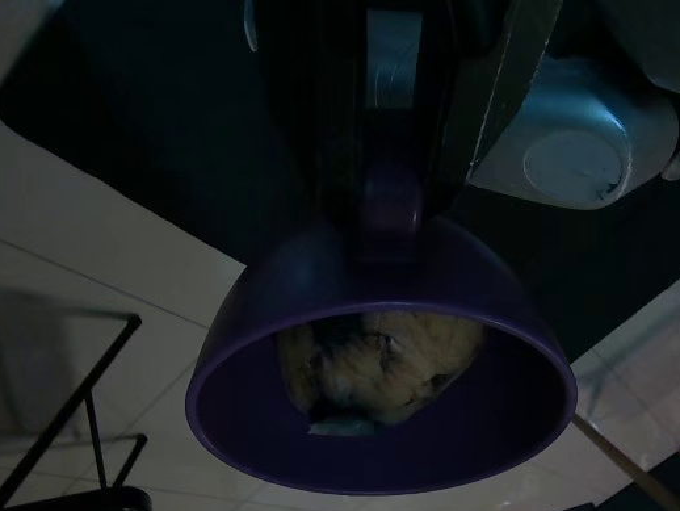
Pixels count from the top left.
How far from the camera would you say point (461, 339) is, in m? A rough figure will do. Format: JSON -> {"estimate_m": 0.13}
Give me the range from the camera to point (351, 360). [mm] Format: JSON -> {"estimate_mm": 135}
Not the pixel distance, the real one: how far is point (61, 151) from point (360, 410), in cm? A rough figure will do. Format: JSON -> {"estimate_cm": 75}
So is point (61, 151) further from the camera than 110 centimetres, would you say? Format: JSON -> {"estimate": false}
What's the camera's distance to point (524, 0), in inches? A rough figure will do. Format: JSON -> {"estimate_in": 3}
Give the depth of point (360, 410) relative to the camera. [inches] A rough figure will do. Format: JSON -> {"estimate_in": 6}
